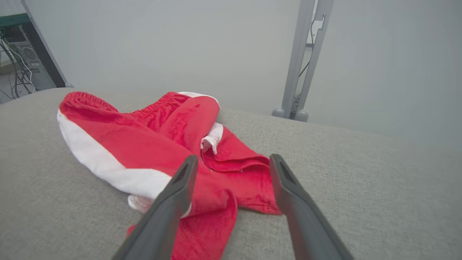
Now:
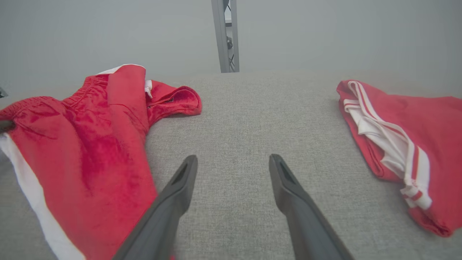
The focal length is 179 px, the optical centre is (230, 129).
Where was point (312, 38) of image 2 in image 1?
[408, 90]
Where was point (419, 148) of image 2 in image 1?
out of view
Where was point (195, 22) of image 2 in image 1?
[268, 44]
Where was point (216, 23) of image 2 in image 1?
[292, 50]
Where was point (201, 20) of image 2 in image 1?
[276, 43]
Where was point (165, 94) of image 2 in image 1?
[234, 156]
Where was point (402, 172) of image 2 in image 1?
out of view
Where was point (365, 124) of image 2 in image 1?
out of view
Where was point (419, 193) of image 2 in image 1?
out of view
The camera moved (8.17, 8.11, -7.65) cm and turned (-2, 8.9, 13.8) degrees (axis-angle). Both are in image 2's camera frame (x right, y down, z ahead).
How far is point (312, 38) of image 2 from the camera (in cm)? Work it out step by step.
Same point in image 1: (408, 90)
Lens distortion: too large to triangulate
Estimated depth ≈ 58.6 cm
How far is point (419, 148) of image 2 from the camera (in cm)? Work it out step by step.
Same point in image 1: out of view, so can't triangulate
Estimated depth ≈ 14.2 cm
